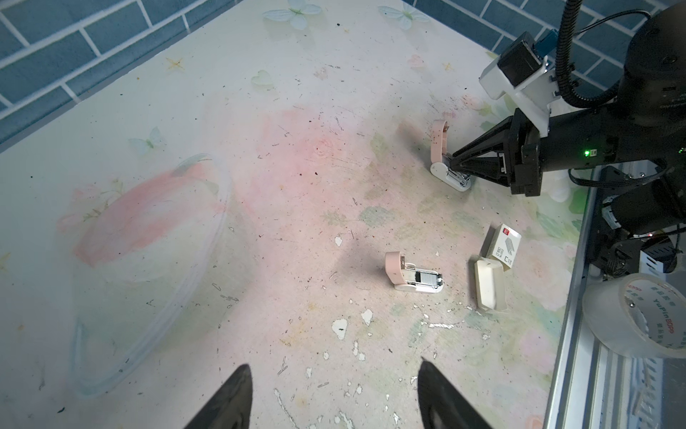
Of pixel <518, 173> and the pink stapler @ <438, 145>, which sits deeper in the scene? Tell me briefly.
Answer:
The pink stapler @ <438, 145> lies farther out.
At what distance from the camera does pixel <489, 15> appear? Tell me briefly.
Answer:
Maybe 52.6 centimetres.
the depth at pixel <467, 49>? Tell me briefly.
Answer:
It's about 51.0 centimetres away.
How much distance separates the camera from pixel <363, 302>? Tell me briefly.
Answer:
Maybe 29.2 centimetres.
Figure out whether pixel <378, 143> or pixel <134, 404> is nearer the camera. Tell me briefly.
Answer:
Should be pixel <134, 404>.
